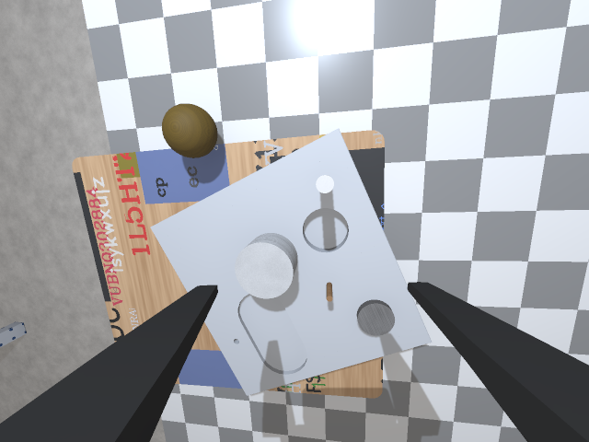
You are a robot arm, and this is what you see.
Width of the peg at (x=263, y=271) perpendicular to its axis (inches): 1.8
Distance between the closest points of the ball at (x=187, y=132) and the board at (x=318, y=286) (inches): 1.2
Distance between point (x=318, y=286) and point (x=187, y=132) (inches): 6.3
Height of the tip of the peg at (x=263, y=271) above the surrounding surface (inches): 1.1
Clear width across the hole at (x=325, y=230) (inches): 1.5
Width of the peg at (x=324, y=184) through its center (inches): 0.4
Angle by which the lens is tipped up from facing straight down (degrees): 14
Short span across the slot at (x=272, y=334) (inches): 1.8
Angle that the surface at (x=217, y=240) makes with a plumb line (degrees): 90
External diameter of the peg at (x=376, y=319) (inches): 1.2
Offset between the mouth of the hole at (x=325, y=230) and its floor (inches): 0.4
